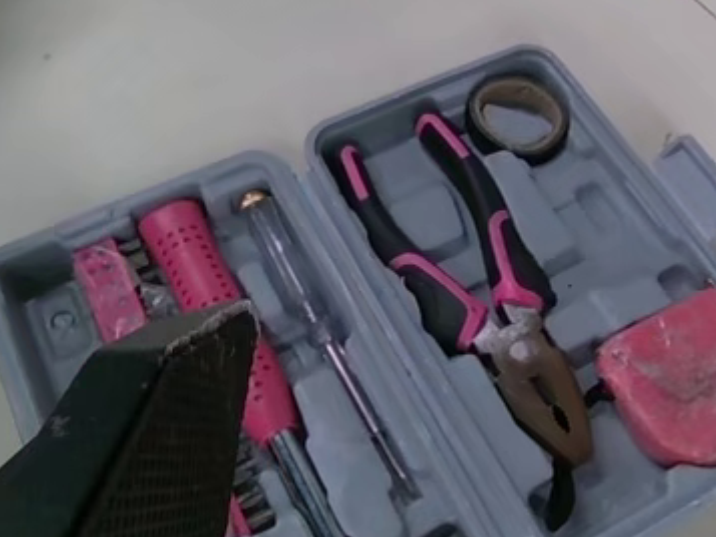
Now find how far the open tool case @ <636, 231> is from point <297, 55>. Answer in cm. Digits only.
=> 17.2
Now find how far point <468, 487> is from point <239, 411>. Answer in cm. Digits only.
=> 16.9
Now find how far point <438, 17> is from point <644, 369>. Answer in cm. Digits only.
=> 20.0
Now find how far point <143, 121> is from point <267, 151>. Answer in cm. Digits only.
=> 6.7
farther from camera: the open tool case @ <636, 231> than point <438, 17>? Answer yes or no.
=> no
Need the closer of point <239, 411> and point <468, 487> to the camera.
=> point <239, 411>
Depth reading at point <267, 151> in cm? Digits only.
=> 31.8
